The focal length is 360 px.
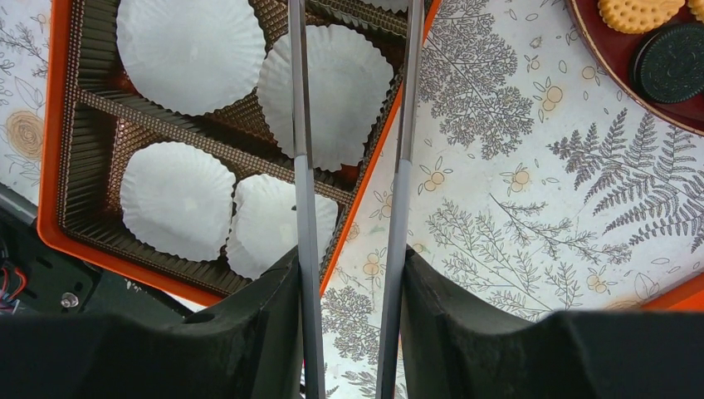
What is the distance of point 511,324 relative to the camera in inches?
2.62

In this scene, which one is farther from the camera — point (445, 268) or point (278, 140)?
point (445, 268)

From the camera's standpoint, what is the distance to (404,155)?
0.13 m

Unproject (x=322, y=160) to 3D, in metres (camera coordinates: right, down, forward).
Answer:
(-0.023, -0.030, 0.247)

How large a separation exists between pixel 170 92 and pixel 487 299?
11.39 inches

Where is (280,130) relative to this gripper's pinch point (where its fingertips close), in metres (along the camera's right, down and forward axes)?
(-0.050, -0.068, 0.092)

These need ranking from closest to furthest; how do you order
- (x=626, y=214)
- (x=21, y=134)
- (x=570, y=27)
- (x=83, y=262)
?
(x=570, y=27), (x=626, y=214), (x=21, y=134), (x=83, y=262)

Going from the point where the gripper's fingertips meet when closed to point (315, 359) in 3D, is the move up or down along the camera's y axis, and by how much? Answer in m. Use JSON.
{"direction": "down", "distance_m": 0.031}

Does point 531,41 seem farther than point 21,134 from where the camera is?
No

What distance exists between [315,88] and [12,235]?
29.4cm

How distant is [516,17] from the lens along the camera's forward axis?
0.23m

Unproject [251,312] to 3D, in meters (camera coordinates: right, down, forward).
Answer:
(-0.022, 0.023, 0.076)

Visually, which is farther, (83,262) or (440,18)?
(83,262)

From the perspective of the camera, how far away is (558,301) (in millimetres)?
290

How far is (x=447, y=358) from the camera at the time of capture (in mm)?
61

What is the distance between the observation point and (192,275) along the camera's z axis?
26.2 cm

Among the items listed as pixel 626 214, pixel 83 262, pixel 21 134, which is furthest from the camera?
pixel 83 262

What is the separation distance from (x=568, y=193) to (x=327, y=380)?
0.863ft

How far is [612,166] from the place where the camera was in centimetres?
25.4

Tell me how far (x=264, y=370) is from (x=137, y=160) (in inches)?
10.39

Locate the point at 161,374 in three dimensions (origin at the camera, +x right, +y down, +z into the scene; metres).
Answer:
(-0.022, 0.019, 0.040)

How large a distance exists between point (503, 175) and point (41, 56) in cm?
35.4

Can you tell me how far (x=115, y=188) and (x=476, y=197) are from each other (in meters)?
0.28

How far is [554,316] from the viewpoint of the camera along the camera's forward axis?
34 millimetres

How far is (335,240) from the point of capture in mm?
241

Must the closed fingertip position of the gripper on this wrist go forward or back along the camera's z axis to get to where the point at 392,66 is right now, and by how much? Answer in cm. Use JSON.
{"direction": "forward", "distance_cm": 7.8}

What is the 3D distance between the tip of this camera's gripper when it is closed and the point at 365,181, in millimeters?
74
